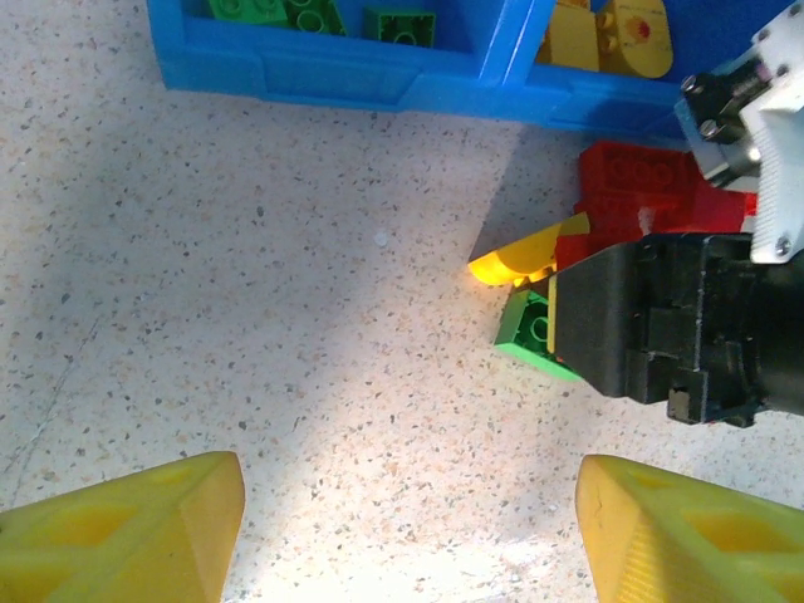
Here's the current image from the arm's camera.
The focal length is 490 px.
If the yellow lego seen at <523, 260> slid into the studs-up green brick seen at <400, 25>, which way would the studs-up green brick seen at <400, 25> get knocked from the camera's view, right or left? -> Left
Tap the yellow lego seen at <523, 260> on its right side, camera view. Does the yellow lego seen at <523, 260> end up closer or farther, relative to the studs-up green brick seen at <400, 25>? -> Closer
